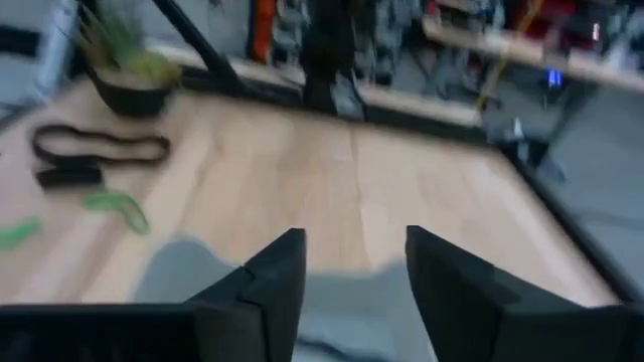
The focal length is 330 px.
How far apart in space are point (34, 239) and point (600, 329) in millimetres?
368

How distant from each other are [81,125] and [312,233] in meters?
0.323

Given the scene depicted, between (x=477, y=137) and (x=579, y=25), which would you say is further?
(x=579, y=25)

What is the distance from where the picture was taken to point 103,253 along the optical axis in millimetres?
279

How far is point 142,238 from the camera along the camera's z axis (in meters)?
0.300

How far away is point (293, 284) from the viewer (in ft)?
0.272

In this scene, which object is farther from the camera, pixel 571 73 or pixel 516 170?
pixel 571 73

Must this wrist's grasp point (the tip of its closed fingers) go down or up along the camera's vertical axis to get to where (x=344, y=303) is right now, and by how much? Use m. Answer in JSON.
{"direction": "down", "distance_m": 0.081}

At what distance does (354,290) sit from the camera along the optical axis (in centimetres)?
26.1

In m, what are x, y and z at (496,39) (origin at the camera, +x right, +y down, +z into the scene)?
(1.132, -0.945, 2.133)

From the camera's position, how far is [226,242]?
1.044 ft

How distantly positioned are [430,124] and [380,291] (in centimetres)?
42.8

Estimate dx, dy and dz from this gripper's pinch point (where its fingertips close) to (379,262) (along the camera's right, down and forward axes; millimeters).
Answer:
(47, 66, 234)

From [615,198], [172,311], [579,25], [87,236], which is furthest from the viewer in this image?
[579,25]

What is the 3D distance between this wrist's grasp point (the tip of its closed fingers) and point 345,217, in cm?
27.7

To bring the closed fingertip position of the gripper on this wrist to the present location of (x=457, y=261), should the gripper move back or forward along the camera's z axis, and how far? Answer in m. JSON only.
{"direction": "back", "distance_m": 0.034}

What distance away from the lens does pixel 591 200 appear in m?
2.415

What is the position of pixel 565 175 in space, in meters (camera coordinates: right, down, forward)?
(1.927, -0.058, 2.593)

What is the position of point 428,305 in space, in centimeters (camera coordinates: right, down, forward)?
(2.7, 3.2, 8.6)

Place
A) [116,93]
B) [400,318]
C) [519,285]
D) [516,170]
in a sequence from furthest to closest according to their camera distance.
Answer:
[516,170] > [116,93] > [400,318] > [519,285]

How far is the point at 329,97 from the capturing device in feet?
1.822

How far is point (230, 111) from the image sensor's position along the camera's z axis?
51.2 centimetres

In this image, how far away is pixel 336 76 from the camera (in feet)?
1.756

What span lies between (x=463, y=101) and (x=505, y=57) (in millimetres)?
1264

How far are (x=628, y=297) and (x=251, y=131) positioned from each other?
515mm

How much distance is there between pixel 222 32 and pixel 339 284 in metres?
2.594
